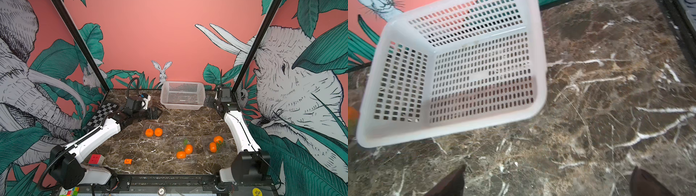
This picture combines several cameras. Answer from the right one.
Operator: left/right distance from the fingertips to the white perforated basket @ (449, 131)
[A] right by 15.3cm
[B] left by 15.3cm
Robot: B
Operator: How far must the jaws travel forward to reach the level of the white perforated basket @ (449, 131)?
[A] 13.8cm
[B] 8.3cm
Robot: A
